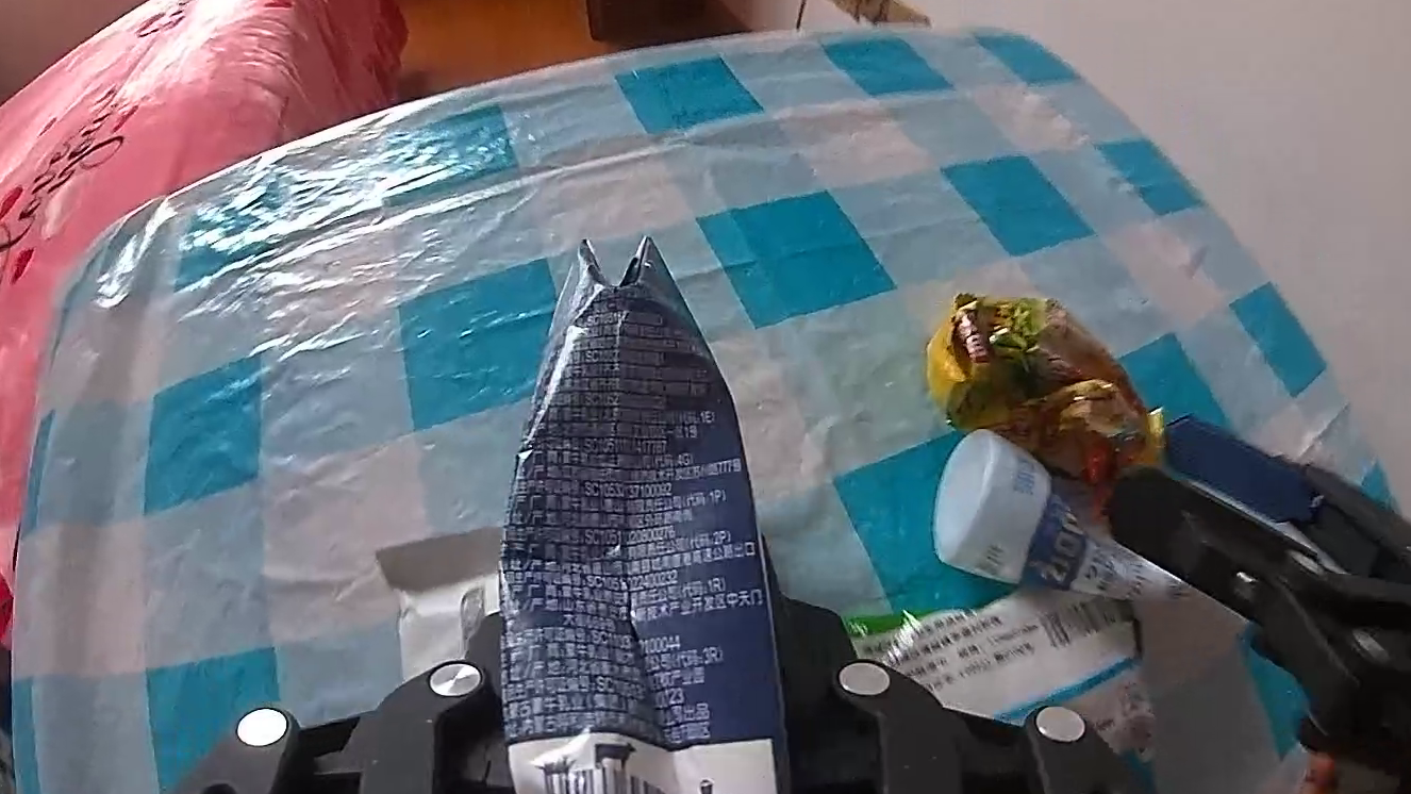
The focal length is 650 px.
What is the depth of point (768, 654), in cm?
7.3
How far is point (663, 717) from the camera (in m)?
0.070
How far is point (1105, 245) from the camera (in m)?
0.233
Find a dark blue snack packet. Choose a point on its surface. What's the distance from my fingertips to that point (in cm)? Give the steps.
Where the fingertips would meet: pixel (659, 561), depth ≈ 13.1 cm
Dark blue snack packet: pixel (644, 698), depth ≈ 7.1 cm
Ahead = object depth - fingertip depth = 7.1 - 13.1 = -6.0 cm
Right of the fingertips ≈ -0.2 cm
Down from the fingertips ≈ 0.1 cm
Total distance = sqrt(ahead^2 + right^2 + down^2) = sqrt((-6.0)^2 + (-0.2)^2 + 0.1^2) = 6.0 cm
